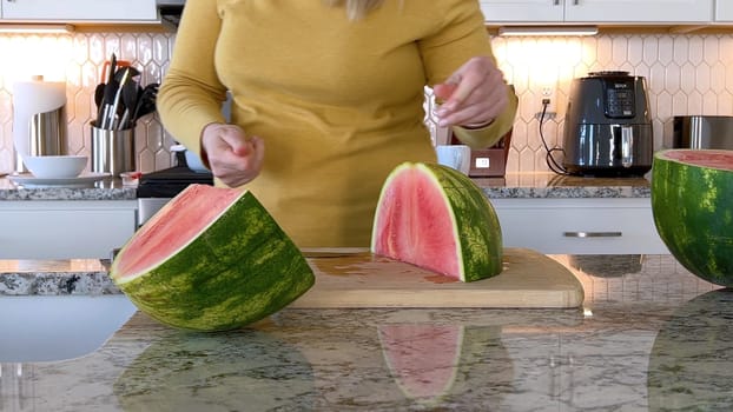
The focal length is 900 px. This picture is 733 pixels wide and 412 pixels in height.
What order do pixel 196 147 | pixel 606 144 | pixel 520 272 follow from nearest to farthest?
pixel 520 272 < pixel 196 147 < pixel 606 144

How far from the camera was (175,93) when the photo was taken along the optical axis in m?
1.40

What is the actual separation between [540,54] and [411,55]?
1841 mm

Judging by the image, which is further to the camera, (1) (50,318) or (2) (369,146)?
(2) (369,146)

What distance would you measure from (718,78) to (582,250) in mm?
1059

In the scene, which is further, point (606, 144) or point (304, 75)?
point (606, 144)

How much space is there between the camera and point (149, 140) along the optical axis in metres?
3.11

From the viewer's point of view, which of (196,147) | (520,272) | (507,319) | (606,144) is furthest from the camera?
(606,144)

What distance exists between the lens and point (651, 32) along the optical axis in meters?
3.15

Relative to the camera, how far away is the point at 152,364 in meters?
0.66

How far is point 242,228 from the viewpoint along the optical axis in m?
0.73

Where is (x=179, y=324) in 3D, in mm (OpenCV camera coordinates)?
(-154, 98, 740)

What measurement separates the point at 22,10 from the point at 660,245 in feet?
6.66

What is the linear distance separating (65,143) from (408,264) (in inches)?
87.5

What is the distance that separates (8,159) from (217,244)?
2635 millimetres

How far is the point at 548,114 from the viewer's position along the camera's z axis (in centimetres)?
315

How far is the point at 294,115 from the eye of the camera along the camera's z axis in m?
1.41

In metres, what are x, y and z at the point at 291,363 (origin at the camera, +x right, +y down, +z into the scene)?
(-0.06, 0.12, 0.66)

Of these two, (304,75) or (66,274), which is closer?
(66,274)

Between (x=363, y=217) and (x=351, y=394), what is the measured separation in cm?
86

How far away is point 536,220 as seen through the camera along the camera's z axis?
8.39 feet

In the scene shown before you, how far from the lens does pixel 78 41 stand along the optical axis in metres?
3.08

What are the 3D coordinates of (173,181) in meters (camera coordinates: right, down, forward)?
(-0.53, -0.07, 2.45)
